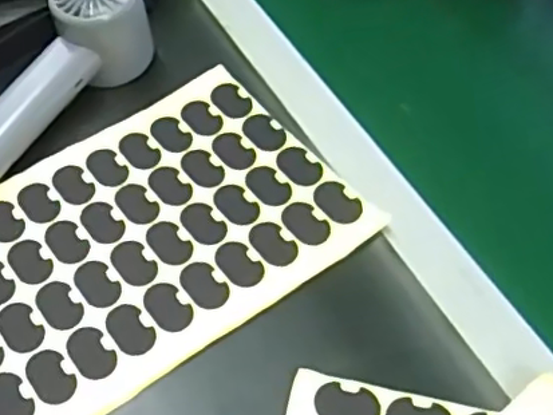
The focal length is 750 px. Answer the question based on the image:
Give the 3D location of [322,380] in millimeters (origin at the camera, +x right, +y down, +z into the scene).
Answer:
(21, 80, 351)

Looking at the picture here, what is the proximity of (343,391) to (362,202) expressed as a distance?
10.9cm

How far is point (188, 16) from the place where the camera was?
1.701ft

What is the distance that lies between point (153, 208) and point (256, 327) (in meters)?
0.092

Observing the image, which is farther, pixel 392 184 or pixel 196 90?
pixel 196 90

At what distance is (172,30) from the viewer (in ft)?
1.674

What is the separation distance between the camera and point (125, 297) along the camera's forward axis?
0.373 metres

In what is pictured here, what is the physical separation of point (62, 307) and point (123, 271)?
0.120 ft

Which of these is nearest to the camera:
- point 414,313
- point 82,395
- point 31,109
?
point 82,395

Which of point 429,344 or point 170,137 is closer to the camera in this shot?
point 429,344

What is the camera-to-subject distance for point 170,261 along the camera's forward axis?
390 millimetres

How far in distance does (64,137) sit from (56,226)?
0.066 metres

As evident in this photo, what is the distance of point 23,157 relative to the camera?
0.423 metres

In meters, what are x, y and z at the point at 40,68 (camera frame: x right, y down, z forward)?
(-0.139, -0.082, 0.433)

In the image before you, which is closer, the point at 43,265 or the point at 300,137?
the point at 43,265

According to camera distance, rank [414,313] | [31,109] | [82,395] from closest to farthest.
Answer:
[82,395], [414,313], [31,109]

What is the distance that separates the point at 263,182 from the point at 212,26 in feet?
0.462

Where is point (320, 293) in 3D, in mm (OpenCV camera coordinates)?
(22, 43, 382)

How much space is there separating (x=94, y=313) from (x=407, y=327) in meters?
0.154

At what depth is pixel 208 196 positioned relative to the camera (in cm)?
41.6

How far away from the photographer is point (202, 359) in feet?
1.175

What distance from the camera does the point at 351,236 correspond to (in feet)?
1.323

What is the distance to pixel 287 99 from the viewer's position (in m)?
0.459
